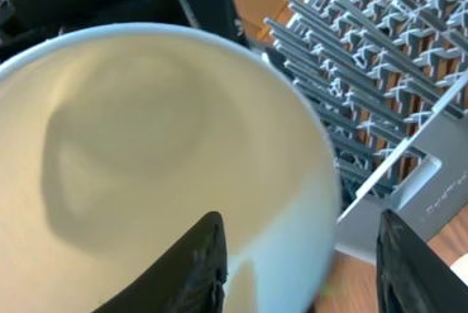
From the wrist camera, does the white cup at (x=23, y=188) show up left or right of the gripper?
left

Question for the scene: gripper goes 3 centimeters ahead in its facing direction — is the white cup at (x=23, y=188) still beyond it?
No.

